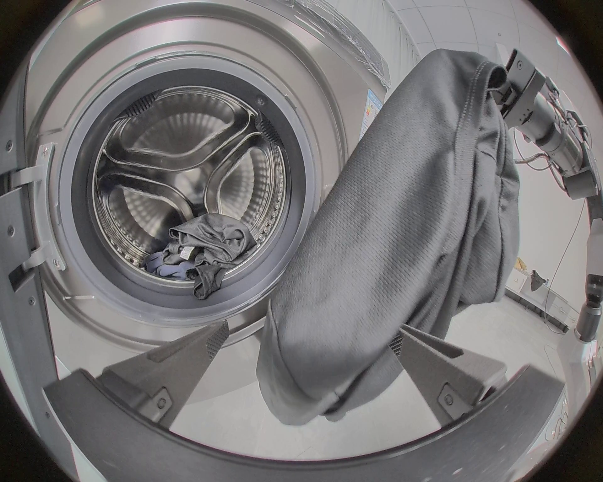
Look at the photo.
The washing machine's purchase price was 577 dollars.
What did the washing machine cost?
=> The washing machine cost 577 dollars.
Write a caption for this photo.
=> A robot arm holds up a grey garment beside an open washing machine with clothes inside.
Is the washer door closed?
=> No, it's open.
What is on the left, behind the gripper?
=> A front-loading washing machine.
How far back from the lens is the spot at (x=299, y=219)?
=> 25.3 cm
